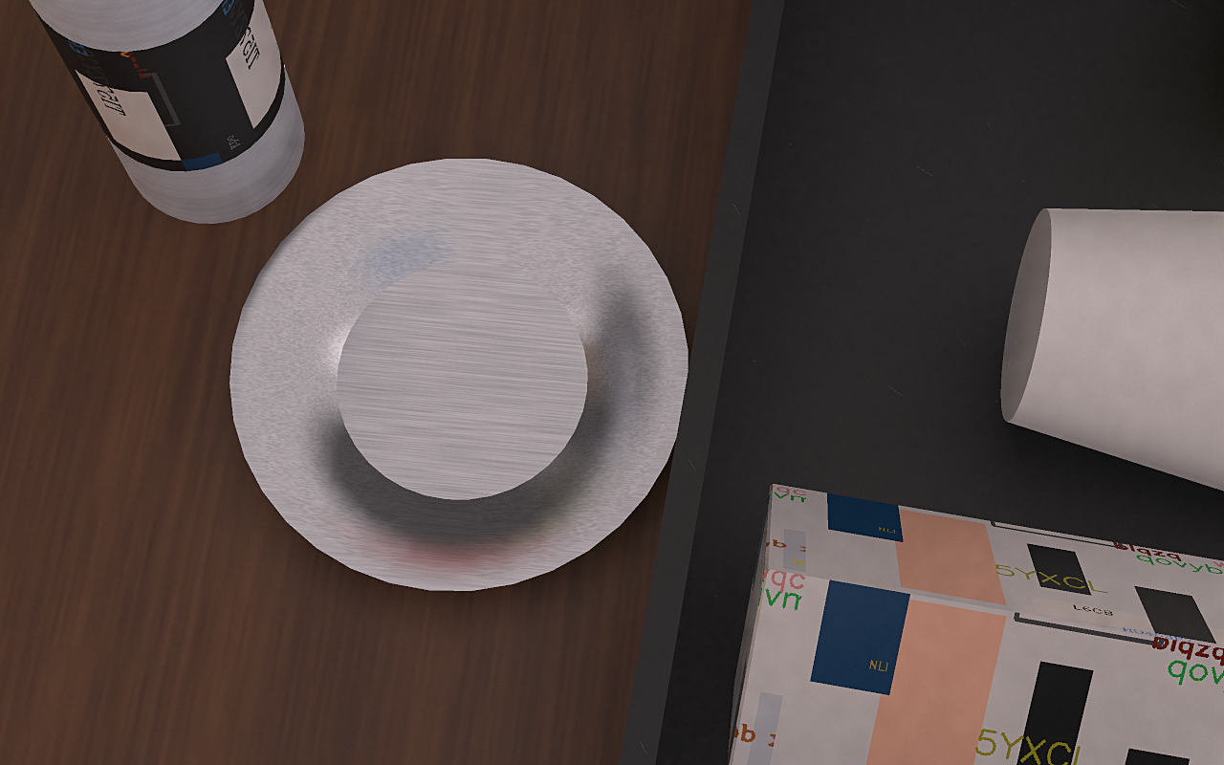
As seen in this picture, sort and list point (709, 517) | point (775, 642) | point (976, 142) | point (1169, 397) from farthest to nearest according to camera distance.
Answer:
1. point (976, 142)
2. point (709, 517)
3. point (1169, 397)
4. point (775, 642)

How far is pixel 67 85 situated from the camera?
2.067 ft

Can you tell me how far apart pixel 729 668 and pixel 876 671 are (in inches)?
3.43

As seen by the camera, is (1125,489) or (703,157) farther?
(703,157)

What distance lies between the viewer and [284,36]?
63.6 cm

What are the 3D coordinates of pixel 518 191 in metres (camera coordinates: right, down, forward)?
(-0.030, -0.061, 0.602)

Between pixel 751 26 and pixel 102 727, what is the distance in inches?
11.18

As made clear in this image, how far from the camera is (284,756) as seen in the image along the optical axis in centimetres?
55.8

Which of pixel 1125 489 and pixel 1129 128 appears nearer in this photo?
pixel 1125 489

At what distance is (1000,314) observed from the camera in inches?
23.65

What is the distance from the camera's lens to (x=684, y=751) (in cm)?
55.6

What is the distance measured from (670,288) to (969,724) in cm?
17.4

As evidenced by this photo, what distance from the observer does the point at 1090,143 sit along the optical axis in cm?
62.0

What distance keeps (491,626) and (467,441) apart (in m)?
0.06

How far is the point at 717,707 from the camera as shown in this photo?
56.0cm

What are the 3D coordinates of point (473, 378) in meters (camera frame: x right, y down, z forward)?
(-0.044, -0.001, 0.592)

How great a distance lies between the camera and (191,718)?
0.56 m
